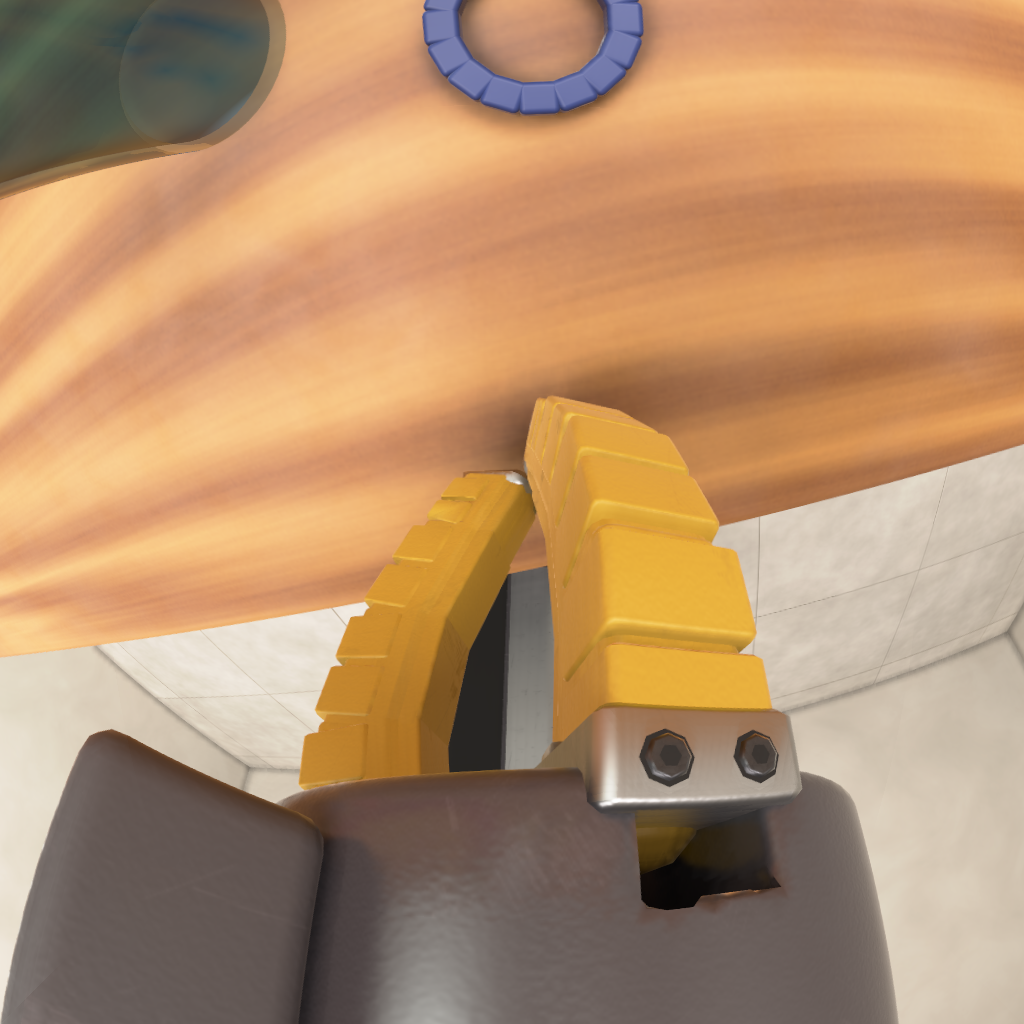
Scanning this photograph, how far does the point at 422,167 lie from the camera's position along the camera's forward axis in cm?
10.5

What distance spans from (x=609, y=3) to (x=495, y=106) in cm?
3.6

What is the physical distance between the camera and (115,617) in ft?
0.755

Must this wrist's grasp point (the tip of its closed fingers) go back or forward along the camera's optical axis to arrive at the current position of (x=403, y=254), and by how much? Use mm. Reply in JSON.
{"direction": "back", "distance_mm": 21}

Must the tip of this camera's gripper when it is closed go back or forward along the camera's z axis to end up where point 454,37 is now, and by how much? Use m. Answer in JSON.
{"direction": "back", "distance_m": 0.063}

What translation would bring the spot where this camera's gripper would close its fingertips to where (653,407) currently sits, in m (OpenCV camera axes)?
(0.032, -0.023, 0.006)

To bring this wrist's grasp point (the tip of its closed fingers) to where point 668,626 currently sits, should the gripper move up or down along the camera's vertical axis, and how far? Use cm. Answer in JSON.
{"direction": "down", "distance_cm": 1.9}

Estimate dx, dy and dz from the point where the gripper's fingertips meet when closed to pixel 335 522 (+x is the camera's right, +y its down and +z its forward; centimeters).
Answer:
(-7.2, 1.2, 3.8)

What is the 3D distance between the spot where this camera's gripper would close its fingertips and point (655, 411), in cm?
4.0

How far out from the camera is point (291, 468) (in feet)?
0.536

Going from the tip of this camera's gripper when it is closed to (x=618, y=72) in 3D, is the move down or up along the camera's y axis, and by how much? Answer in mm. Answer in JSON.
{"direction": "up", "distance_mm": 87}

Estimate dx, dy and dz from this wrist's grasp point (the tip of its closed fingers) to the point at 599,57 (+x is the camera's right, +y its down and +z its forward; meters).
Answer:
(0.010, -0.090, -0.060)

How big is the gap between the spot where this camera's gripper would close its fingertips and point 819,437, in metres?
0.094

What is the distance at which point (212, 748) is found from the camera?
7.359 ft

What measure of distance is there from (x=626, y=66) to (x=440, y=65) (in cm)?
4.0

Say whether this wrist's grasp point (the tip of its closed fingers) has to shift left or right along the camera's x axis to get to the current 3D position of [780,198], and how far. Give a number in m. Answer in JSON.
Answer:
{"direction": "right", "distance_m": 0.060}

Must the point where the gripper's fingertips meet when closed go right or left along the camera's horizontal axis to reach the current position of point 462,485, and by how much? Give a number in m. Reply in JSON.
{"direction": "left", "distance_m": 0.022}

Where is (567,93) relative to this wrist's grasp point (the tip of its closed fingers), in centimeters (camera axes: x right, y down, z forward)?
(0.3, -8.3, -5.4)

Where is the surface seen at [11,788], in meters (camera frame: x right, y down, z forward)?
(-1.899, 1.049, 1.102)
